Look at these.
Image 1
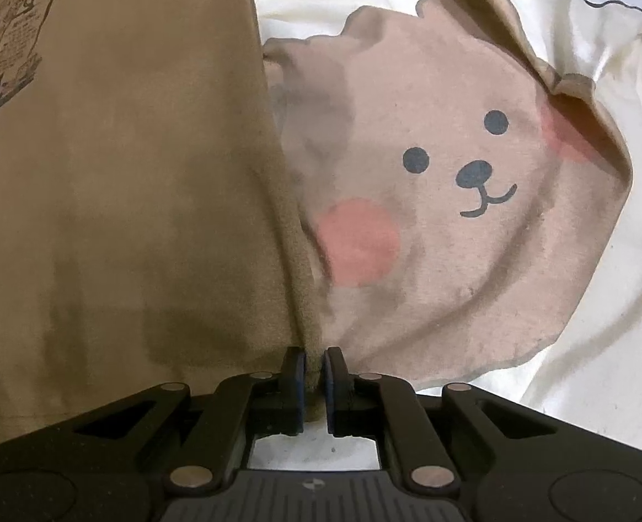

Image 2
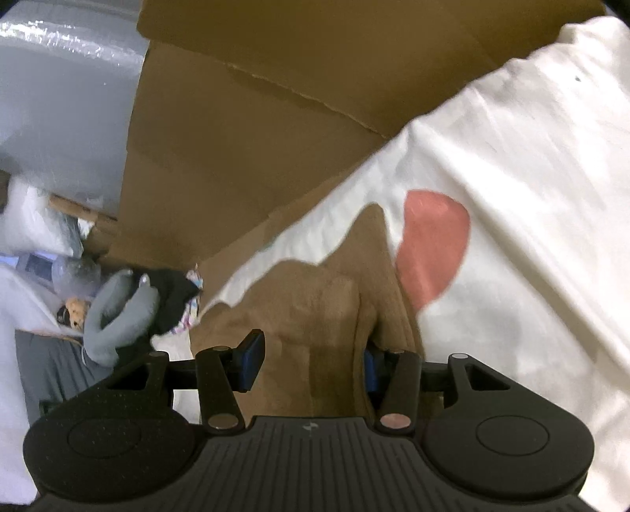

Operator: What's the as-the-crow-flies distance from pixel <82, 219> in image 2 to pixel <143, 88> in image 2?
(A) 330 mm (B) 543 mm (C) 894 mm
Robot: B
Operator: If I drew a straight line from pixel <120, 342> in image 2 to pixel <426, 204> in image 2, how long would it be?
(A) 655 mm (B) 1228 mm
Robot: A
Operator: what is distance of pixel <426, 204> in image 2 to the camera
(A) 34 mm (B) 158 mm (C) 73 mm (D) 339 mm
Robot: B
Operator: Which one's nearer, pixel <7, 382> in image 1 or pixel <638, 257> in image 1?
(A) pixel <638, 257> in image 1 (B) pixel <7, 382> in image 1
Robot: A
